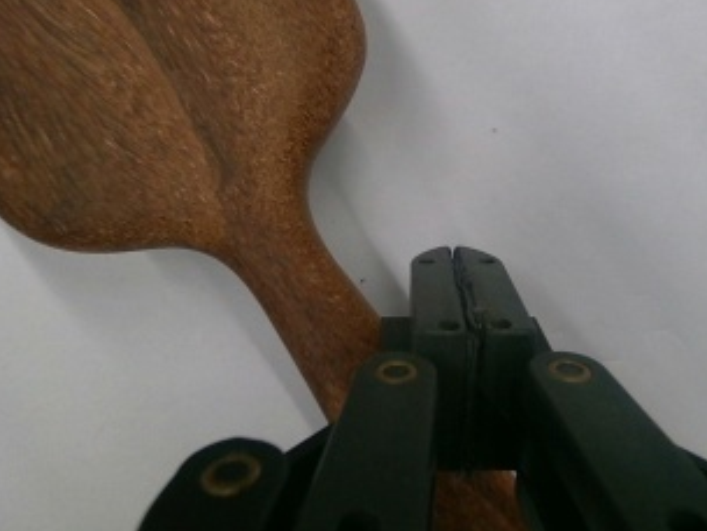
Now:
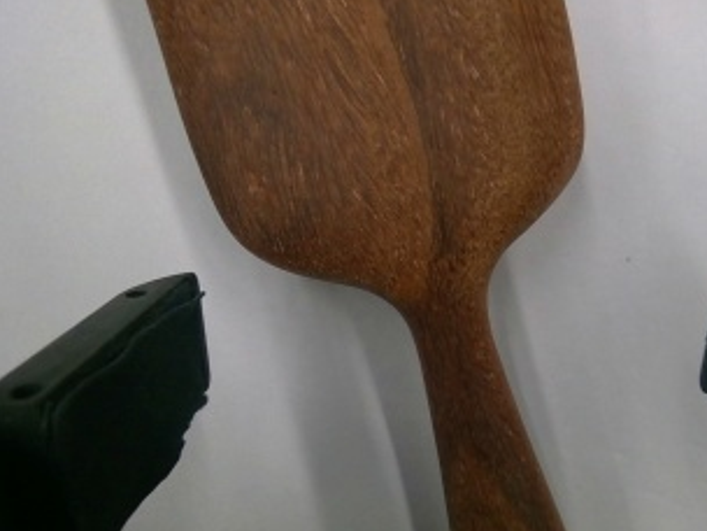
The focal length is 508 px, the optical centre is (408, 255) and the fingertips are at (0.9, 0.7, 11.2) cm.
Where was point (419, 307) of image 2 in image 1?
[228, 245]
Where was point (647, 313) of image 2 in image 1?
[534, 180]
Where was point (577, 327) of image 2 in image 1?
[462, 221]
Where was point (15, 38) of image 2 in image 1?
out of view
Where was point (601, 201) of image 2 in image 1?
[442, 80]
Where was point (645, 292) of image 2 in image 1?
[523, 160]
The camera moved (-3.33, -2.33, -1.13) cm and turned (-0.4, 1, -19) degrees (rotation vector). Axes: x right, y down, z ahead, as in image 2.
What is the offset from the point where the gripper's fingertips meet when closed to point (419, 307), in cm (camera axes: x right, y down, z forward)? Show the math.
In image 1: (228, 245)
Lens distortion: small
With the camera's turn undone = (228, 245) rotated by (0.4, -1, 19) degrees = (232, 182)
Parallax in x = 232 - 419 = -187 px
Pixels from centre = 232 - 408 = -176 px
Depth = (focal length · move right - pixels from centre · move ahead) / parallax = (508 · (-3.33) - (-176) · (-1.13)) / (-187) = (-1691.64 - 198.88) / (-187) = -1890.52 / (-187) = 10.1 cm
Right of the camera = (x - centre x) · depth / focal length = (419 - 408) · 10.1 / 508 = 0.2 cm
Down from the camera = (y - centre y) · depth / focal length = (307 - 255) · 10.1 / 508 = 1.0 cm
Offset = (right, down, depth) - fingertips = (0.2, 1.0, 10.1) - (0.9, 0.7, 11.2) = (-0.7, 0.3, -1.1) cm
Is that point where the fingertips would close? yes
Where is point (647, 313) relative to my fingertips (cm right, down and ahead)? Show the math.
In image 1: (534, 180)
Lens distortion: small
With the camera's turn undone = (534, 180) rotated by (0.4, -1, 19) degrees = (543, 220)
Parallax in x = 543 - 647 = -104 px
Pixels from centre = 543 - 408 = 135 px
Depth = (focal length · move right - pixels from centre · move ahead) / parallax = (508 · (-3.33) - 135 · (-1.13)) / (-104) = (-1691.64 - (-152.55)) / (-104) = -1539.09 / (-104) = 14.8 cm
Right of the camera = (x - centre x) · depth / focal length = (647 - 408) · 14.8 / 508 = 7.0 cm
Down from the camera = (y - centre y) · depth / focal length = (313 - 255) · 14.8 / 508 = 1.7 cm
Offset = (right, down, depth) - fingertips = (7.0, 1.7, 14.8) - (0.9, 0.7, 11.2) = (6.1, 1.0, 3.6) cm
Is that point where the fingertips would close? no
